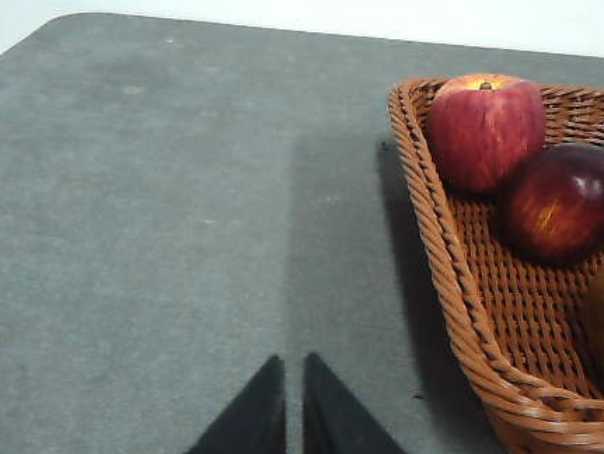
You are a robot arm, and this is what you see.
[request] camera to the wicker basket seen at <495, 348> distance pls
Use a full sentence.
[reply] The wicker basket seen at <495, 348> has a depth from the camera of 212 millimetres.
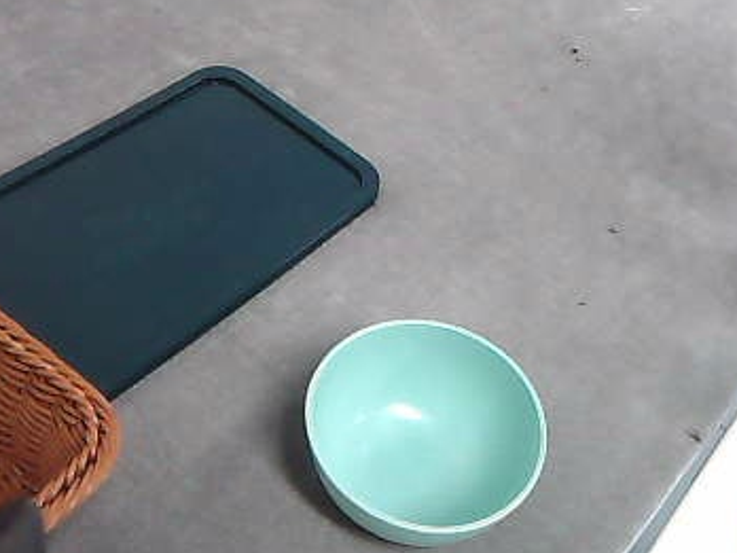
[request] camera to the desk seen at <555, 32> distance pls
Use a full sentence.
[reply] The desk seen at <555, 32> has a depth from the camera of 792 millimetres.
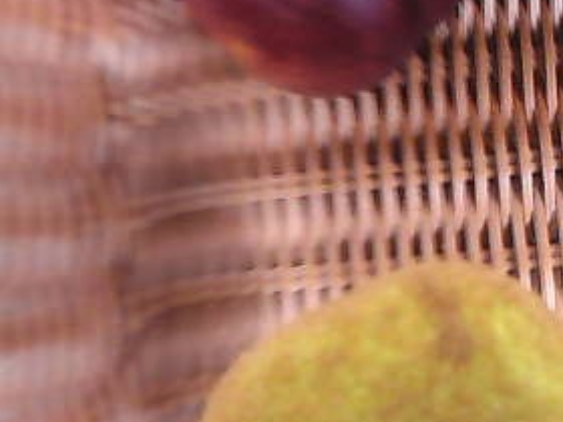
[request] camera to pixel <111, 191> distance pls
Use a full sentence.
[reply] Pixel <111, 191> has a depth from the camera of 215 millimetres.
